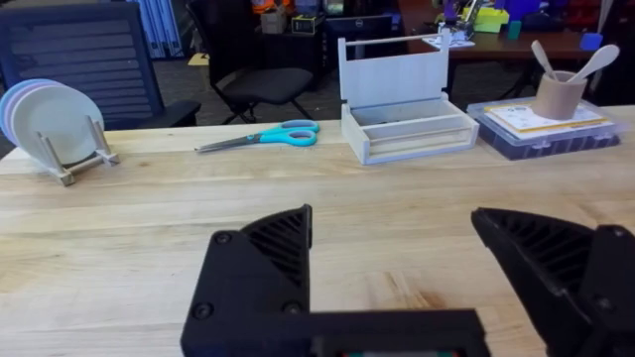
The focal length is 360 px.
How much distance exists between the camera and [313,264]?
1.271 ft

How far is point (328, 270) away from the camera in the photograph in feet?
1.248

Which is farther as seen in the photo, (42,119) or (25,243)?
(42,119)

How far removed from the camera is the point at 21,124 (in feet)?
1.653

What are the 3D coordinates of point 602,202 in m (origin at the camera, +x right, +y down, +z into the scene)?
(0.360, 0.025, 0.452)

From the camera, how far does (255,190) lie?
497 millimetres

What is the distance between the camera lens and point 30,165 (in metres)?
0.574

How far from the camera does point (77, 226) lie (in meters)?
0.450

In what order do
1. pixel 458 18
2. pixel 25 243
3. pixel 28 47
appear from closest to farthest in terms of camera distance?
pixel 25 243 < pixel 28 47 < pixel 458 18

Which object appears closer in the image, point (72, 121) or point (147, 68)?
point (72, 121)

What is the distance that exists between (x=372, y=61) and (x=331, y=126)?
132 millimetres

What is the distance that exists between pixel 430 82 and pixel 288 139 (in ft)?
0.845

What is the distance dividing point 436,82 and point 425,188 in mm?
224

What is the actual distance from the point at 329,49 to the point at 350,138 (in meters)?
2.636

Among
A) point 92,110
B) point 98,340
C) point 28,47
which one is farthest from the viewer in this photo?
point 28,47

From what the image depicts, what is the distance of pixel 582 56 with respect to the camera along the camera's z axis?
51.98 inches

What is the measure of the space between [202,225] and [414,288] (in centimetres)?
25.6

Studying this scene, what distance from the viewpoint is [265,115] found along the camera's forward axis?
2.680 metres

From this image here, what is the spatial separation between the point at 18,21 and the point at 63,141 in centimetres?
87.7

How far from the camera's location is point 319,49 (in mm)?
2907

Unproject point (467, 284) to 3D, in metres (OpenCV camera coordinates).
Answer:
(0.153, 0.101, 0.360)

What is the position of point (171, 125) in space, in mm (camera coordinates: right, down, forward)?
(-388, -154, 977)

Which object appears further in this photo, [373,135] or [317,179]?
[373,135]
